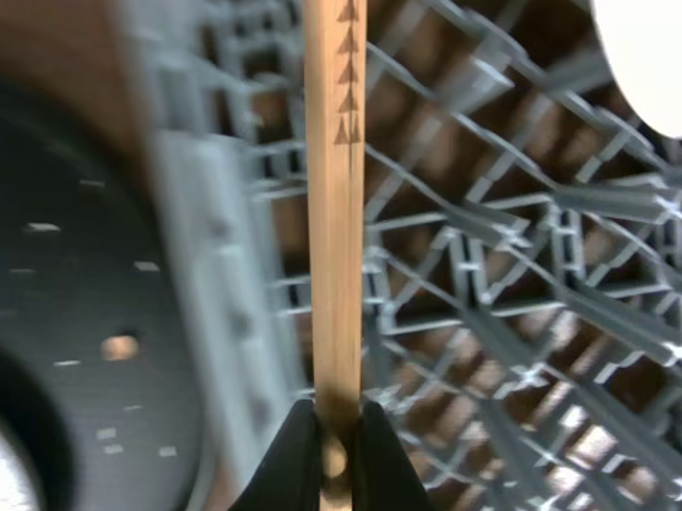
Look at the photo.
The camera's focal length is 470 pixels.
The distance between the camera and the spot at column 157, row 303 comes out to 0.263 metres.
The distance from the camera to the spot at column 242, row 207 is 0.200 metres.
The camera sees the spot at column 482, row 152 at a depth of 0.236 metres.
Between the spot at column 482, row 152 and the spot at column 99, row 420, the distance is 0.266 metres.
